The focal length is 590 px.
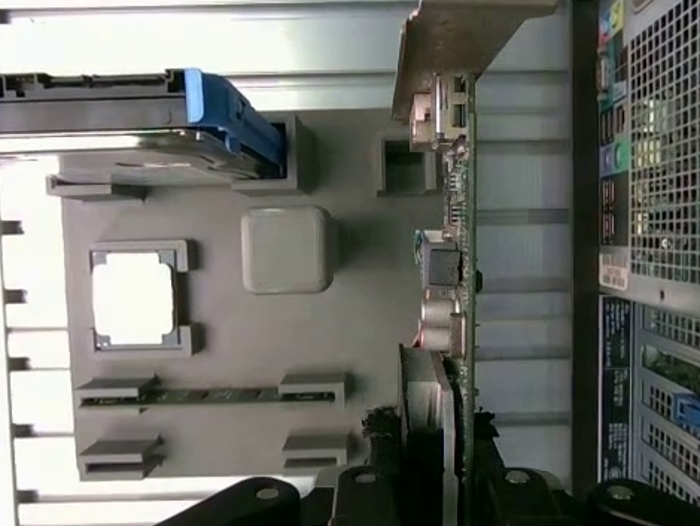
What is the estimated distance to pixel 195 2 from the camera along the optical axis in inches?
13.36

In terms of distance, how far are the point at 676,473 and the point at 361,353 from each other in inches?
6.75

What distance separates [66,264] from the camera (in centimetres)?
34.5

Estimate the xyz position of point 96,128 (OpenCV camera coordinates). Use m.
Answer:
(-0.079, -0.042, 0.188)

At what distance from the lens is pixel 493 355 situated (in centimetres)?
33.7

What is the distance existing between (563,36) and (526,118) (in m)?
0.050

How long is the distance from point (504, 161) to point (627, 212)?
0.079 metres

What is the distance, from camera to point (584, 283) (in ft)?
1.033

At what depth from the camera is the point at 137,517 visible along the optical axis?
358 mm

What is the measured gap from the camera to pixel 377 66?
333 millimetres

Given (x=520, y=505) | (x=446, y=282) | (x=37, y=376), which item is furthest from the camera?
(x=37, y=376)

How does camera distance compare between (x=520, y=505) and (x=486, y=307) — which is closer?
(x=520, y=505)

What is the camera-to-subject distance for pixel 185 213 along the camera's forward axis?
0.339 meters

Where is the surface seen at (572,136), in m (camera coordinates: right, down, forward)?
(0.121, -0.069, 0.310)

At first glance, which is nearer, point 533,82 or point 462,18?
point 462,18

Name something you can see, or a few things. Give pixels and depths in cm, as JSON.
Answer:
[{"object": "gpu", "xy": [456, 249], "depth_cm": 14.7}]

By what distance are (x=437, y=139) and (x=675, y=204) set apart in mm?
141

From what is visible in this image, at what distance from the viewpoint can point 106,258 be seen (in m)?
0.328
